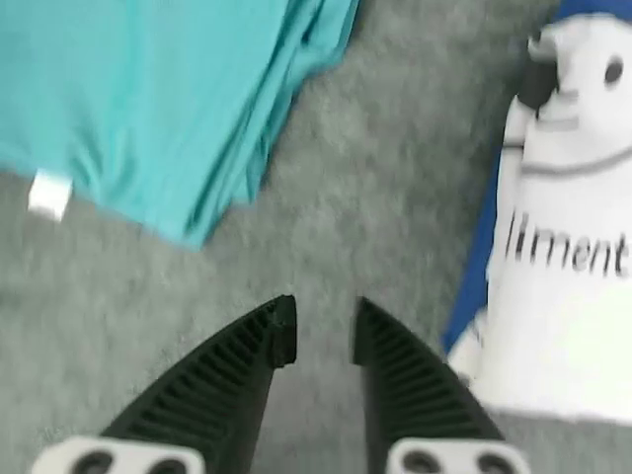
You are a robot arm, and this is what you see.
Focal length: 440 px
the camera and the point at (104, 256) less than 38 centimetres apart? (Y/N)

Y

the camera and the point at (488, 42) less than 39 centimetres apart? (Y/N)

Y

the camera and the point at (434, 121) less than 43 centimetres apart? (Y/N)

Y

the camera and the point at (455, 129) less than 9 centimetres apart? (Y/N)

N

